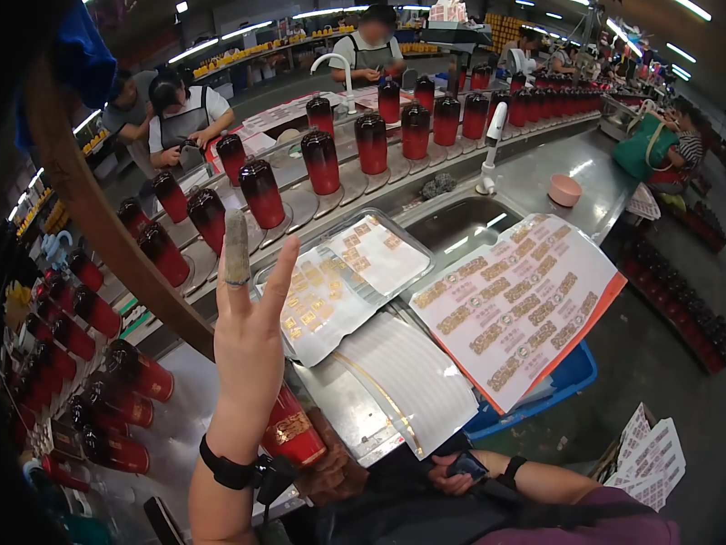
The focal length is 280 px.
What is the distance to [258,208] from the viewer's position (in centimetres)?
62.6

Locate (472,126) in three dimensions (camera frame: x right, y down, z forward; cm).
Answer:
(36.0, -50.9, 81.7)

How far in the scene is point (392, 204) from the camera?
0.767 m

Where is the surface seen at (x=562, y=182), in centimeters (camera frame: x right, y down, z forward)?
(59.3, -28.0, 65.4)

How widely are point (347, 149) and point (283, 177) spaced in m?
0.223

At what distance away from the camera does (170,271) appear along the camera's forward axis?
1.860 feet

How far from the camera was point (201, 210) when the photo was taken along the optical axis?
53.6 centimetres

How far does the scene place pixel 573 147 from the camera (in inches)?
35.08

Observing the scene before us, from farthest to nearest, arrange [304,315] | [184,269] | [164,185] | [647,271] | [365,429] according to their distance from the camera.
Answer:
[647,271], [164,185], [184,269], [304,315], [365,429]

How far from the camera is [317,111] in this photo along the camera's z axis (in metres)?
0.802

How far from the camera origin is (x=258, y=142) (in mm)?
1005

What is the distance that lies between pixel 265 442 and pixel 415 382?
0.834ft

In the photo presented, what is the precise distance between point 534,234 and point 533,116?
30.82 inches

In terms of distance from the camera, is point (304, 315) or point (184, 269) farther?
point (184, 269)

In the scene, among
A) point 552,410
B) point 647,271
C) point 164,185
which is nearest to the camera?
point 164,185

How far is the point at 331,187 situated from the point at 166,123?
3.567 ft

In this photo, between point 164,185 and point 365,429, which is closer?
point 365,429

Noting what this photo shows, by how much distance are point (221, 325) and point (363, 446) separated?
0.296 metres

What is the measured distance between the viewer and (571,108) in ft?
3.546

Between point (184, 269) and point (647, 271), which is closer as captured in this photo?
point (184, 269)

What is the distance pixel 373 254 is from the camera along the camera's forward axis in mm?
599

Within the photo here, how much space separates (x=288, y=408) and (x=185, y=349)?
0.375 meters

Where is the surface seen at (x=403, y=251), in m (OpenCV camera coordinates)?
(0.083, -0.043, 0.578)
